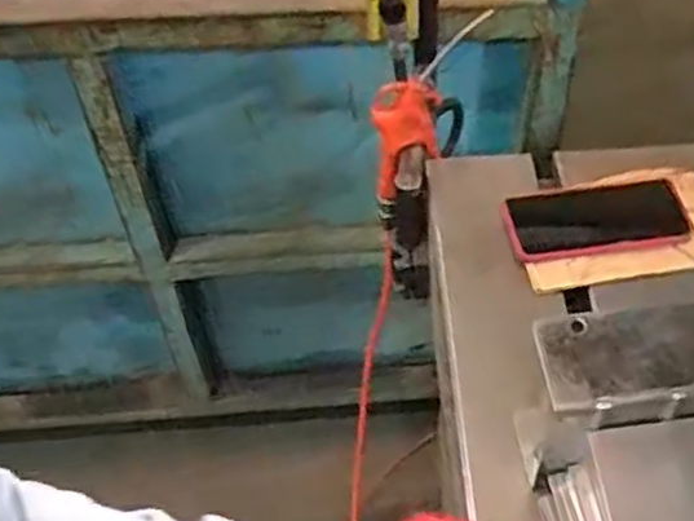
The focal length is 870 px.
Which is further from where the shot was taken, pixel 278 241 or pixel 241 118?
pixel 278 241

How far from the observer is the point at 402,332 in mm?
1663

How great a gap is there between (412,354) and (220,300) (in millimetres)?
455

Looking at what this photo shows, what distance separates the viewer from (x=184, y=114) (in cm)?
121.2

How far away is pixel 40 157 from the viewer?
123.3 centimetres

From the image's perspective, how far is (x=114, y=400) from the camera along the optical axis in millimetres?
1736

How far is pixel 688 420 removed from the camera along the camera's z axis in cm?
57.3

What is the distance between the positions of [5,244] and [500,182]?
0.830 m

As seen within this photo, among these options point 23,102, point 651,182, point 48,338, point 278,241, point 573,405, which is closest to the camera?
point 573,405

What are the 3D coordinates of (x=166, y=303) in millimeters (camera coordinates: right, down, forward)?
(-297, 72, 1460)

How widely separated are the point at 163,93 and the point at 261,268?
33.4cm

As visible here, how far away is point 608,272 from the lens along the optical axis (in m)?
0.775

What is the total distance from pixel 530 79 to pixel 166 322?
2.478 ft

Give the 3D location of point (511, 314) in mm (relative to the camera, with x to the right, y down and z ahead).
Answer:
(160, 53, 842)

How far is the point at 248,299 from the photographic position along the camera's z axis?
146.1 centimetres

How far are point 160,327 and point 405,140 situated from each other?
2.607 ft

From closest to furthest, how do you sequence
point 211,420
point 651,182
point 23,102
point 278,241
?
point 651,182 → point 23,102 → point 278,241 → point 211,420

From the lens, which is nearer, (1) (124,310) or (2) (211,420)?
(1) (124,310)

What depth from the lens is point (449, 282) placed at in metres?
0.847

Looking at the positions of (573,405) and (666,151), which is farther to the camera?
(666,151)

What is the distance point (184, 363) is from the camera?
66.29 inches

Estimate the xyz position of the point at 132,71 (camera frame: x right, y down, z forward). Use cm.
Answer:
(-26.3, -23.1, 111.0)

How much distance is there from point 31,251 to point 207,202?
0.277 m
